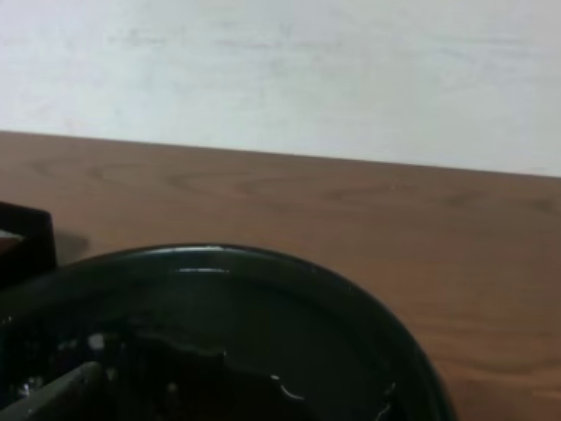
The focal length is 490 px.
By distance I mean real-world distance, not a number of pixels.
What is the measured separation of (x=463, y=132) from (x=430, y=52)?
10.4 centimetres

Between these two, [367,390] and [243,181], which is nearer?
[367,390]

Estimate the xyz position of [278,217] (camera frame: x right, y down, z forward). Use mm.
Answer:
(0, 7, 498)

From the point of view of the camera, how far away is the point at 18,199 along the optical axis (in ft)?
1.852

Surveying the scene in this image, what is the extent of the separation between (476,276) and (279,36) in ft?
1.145

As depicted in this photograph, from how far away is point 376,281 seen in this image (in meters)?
0.395

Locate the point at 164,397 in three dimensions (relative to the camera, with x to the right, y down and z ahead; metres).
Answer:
(-0.069, 0.113, 0.301)

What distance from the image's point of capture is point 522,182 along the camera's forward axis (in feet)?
1.768

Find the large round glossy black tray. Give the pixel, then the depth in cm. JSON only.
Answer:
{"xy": [236, 259], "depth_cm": 40.0}

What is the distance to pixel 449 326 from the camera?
0.342m

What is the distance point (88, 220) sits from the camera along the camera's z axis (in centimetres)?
51.4

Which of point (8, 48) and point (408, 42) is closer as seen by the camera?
point (408, 42)

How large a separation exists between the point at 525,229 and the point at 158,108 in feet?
1.549

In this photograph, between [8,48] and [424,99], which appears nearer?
[424,99]

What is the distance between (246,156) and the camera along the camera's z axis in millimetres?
638

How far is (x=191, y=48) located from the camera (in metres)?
0.602

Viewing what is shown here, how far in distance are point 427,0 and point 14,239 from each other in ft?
1.533

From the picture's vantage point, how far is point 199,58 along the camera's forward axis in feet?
1.986
